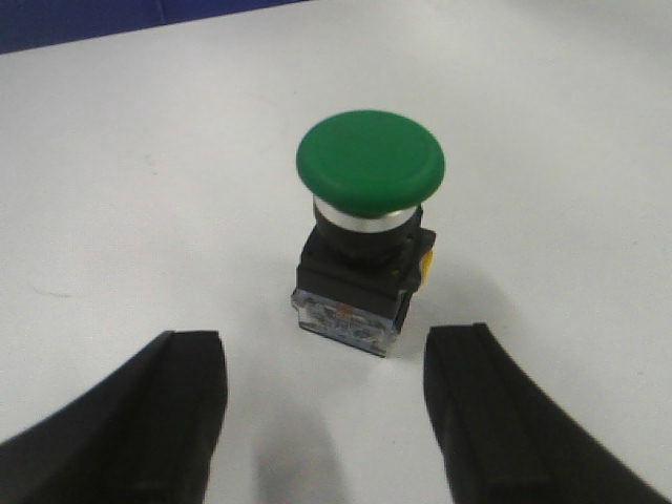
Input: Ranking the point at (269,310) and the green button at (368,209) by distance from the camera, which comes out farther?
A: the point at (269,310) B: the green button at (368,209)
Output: A
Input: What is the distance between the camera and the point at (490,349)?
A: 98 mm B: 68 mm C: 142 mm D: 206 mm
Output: A
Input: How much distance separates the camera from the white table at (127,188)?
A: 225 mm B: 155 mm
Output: A
